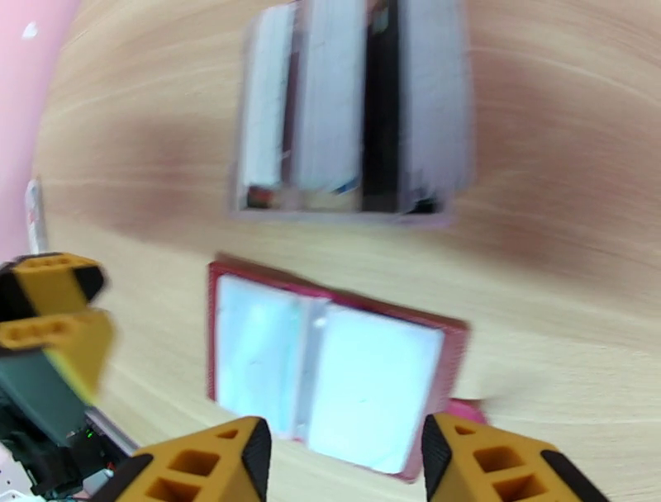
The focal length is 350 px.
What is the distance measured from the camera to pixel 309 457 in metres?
0.20

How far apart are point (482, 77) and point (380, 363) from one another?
6.14 inches

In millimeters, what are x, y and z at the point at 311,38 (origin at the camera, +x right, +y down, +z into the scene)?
(-11, -80, 106)

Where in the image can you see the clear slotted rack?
(347,215)

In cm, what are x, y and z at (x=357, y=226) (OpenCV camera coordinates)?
(0.8, -1.7, 17.8)

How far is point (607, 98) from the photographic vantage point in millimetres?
121

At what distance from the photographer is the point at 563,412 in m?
0.14

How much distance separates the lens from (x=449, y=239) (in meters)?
0.16

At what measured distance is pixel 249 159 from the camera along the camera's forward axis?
0.13 meters

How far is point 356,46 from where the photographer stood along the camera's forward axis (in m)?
0.10

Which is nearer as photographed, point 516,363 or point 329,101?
point 329,101

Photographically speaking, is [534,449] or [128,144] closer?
[534,449]

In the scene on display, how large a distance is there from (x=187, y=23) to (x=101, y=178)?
0.542 feet

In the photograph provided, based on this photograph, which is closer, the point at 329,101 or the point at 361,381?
the point at 329,101

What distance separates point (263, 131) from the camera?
0.420ft

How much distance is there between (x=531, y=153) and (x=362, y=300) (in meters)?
0.12

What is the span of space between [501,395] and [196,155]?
238 mm

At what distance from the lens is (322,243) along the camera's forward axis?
0.610ft
